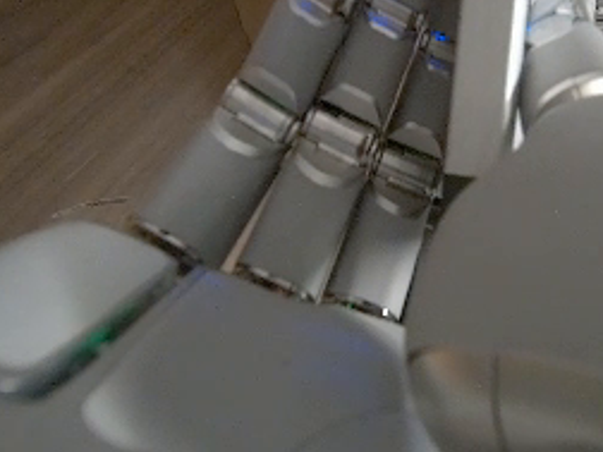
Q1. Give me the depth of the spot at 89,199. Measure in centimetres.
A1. 30.2

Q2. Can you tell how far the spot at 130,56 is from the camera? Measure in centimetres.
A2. 29.5

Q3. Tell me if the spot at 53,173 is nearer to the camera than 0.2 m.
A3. Nope

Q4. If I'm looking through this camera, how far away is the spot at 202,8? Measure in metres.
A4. 0.320

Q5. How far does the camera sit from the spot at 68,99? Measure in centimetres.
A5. 27.8

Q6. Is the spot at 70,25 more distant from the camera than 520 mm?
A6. Nope

